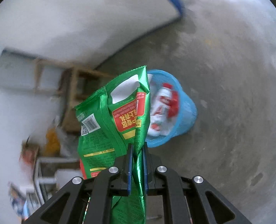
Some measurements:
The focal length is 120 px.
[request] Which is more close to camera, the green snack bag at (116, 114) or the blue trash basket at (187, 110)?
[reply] The green snack bag is closer.
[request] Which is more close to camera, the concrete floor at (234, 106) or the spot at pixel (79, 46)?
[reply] The concrete floor at (234, 106) is closer.
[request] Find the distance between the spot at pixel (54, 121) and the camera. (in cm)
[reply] 179.2 centimeters, roughly.
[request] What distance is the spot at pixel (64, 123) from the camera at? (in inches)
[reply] Roughly 30.7 inches from the viewpoint.
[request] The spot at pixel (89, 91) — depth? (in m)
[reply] Roughly 1.439 meters.
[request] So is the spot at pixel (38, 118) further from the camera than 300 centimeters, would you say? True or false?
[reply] False
